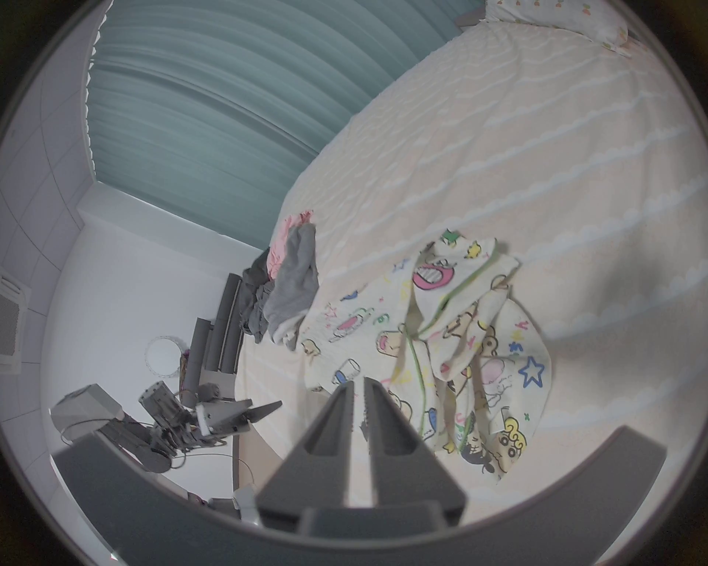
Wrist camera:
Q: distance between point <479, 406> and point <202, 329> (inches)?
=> In the real scene, point <479, 406> and point <202, 329> are separated by 98.3in, point to point.
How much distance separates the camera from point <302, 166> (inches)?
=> The camera is separated from point <302, 166> by 55.0in.
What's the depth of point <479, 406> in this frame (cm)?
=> The distance from the camera to point <479, 406> is 12.9cm.
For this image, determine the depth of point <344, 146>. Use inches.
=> Measured from the camera, point <344, 146> is 28.4in away.
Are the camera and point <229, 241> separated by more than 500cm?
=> No
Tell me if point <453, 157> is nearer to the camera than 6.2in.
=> No
